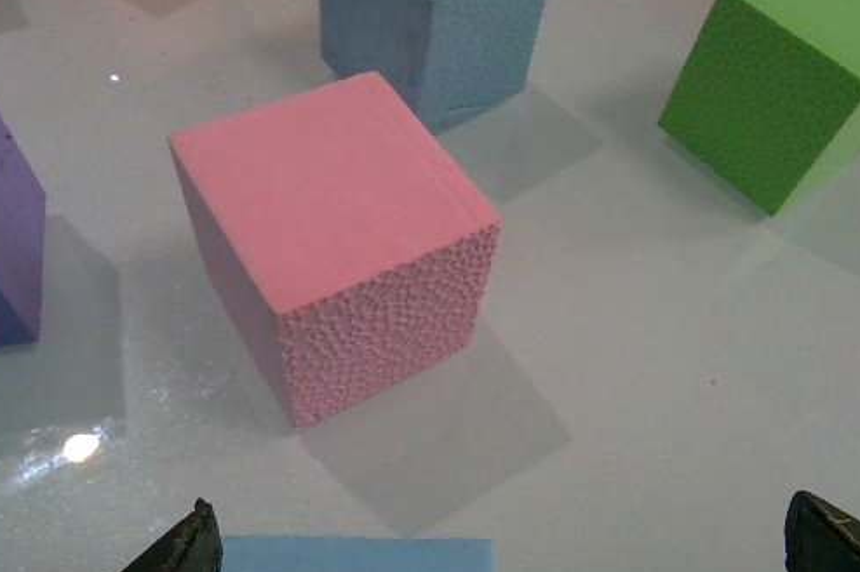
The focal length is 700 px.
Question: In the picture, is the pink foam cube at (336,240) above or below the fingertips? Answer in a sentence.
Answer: In the picture, the pink foam cube at (336,240) is above the fingertips.

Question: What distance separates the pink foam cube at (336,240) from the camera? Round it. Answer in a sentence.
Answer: It's 16cm away.

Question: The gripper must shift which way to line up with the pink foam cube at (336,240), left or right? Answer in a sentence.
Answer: I'm going with left.

